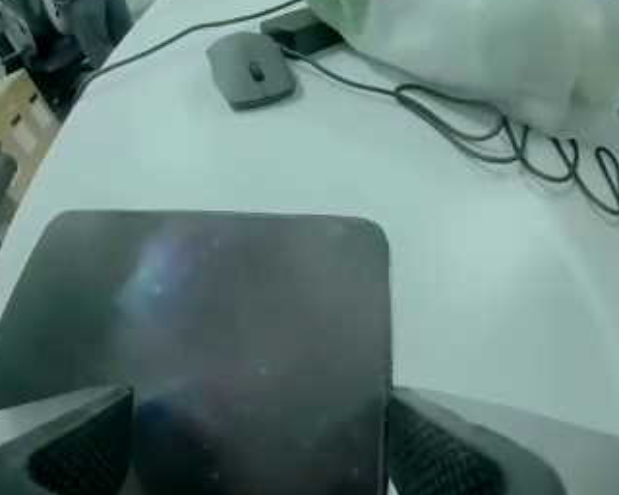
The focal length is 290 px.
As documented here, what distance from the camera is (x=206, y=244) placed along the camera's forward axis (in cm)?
14.0

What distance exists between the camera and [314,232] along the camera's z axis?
5.71 inches

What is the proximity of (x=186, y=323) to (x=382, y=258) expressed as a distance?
0.09m

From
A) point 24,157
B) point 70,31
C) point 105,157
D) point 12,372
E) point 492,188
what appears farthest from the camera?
point 70,31

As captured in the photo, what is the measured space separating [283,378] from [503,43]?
220 mm

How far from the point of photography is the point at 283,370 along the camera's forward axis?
0.11m

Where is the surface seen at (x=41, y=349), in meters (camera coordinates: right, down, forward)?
(-0.132, 0.052, 0.106)

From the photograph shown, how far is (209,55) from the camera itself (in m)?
0.23

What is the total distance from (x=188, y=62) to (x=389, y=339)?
32.0cm

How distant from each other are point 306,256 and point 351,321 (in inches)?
1.45

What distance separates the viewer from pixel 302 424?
100 millimetres

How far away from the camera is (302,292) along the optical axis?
0.421 ft

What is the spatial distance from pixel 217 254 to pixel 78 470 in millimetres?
105

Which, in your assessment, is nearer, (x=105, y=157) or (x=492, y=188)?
(x=492, y=188)

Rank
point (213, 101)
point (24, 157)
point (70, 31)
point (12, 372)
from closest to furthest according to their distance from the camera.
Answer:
1. point (12, 372)
2. point (213, 101)
3. point (24, 157)
4. point (70, 31)

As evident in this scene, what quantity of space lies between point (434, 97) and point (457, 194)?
0.332 feet

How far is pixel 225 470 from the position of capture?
3.50 inches

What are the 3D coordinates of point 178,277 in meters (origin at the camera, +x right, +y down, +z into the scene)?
(-0.062, 0.015, 0.130)

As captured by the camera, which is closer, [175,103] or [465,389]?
[465,389]

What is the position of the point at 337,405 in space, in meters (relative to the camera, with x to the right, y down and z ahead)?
(0.012, 0.060, 0.104)

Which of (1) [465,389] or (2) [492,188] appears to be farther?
(2) [492,188]

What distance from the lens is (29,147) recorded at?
3.494 feet

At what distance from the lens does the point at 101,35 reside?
4.098ft
